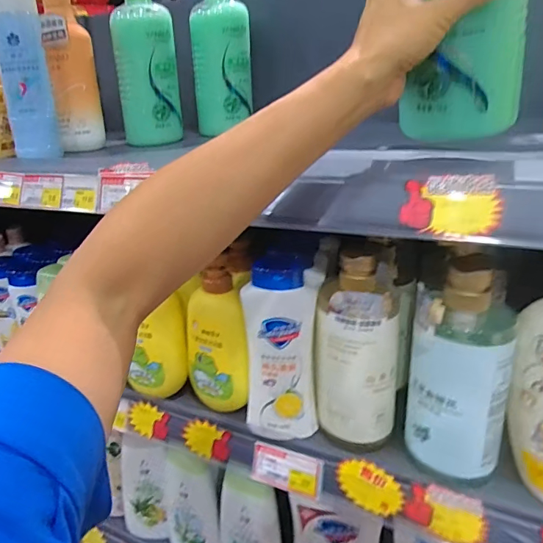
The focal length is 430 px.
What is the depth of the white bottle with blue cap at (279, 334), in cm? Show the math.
Edges: (278, 252), (280, 439)
Physical span ≈ 20.6 cm
Apparent span = sqrt((280 - 278)^2 + (439 - 252)^2) = 187 px
Depth = focal length * physical span / apparent span = 430 * 20.6 / 187 = 47.4 cm
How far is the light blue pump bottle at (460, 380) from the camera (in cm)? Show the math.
Edges: (474, 253), (447, 477)
Physical span ≈ 21.7 cm
Apparent span = sqrt((474 - 447)^2 + (477 - 253)^2) = 226 px
Depth = focal length * physical span / apparent span = 430 * 21.7 / 226 = 41.3 cm
